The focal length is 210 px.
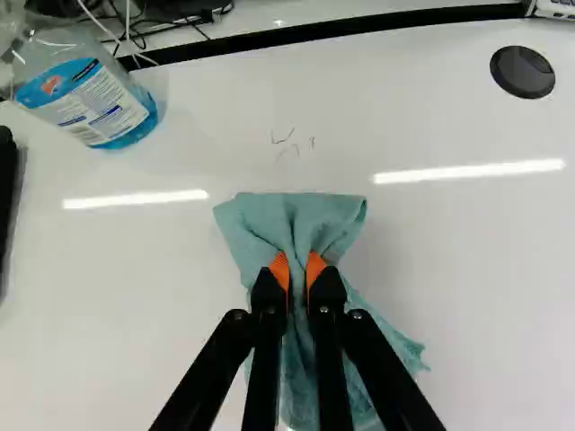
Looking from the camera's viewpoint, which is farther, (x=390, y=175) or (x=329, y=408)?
(x=390, y=175)

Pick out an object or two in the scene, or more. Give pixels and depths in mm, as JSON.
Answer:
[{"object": "green towel", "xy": [302, 216], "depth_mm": 176}]

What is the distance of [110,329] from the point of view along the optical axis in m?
0.254

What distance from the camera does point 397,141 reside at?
27.6 centimetres

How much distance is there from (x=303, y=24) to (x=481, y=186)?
0.340 meters

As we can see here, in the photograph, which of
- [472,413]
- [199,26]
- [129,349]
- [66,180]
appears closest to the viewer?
[472,413]

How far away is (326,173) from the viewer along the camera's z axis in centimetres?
27.5

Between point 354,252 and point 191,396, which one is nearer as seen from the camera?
point 191,396

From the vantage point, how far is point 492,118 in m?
0.272

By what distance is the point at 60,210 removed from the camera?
11.60 inches

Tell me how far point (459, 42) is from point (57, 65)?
48.9 centimetres

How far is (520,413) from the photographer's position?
8.24 inches

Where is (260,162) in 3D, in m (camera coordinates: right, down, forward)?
(-0.046, -0.083, 0.286)

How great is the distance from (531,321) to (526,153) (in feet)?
0.658

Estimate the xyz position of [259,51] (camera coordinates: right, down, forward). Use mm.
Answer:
(-54, -261, 321)

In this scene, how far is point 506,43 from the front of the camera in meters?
0.291

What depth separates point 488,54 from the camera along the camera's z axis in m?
0.290

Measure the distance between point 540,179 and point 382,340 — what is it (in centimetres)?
31.6
